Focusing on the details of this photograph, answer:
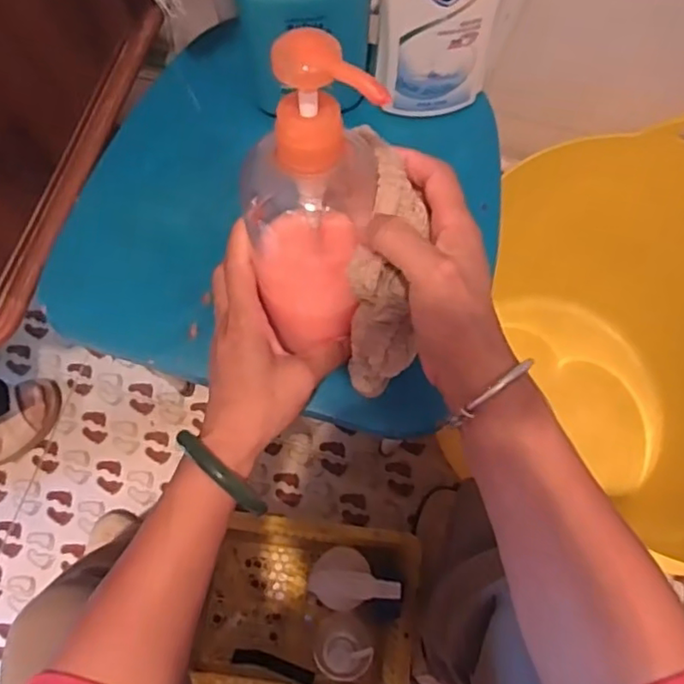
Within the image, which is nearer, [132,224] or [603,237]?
[132,224]

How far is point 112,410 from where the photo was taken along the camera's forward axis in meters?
0.916

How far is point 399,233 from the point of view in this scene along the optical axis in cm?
31.0

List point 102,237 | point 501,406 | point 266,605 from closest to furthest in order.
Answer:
point 501,406 < point 102,237 < point 266,605

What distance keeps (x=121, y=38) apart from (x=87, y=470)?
581 mm

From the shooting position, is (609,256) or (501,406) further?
(609,256)

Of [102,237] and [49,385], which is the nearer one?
[102,237]

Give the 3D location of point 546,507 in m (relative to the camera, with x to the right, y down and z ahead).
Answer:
(0.106, 0.086, 0.316)

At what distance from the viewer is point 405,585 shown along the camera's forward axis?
2.422 ft

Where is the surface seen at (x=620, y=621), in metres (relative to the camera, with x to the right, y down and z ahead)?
(0.139, 0.140, 0.305)

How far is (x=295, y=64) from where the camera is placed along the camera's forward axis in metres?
0.283

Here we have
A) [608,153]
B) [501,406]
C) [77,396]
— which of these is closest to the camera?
[501,406]

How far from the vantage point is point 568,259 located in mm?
865

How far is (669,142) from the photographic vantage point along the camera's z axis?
2.275 feet

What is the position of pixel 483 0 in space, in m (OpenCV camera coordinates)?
(0.105, -0.254, 0.452)

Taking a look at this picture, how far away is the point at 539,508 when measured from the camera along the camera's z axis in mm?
318

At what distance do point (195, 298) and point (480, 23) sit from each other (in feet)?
1.037

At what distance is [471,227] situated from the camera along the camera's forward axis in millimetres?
348

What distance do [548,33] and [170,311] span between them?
0.478m

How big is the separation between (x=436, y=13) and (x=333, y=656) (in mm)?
598

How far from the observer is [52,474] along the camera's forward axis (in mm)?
886

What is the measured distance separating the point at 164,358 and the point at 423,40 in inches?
12.91

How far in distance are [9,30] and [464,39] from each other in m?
0.392
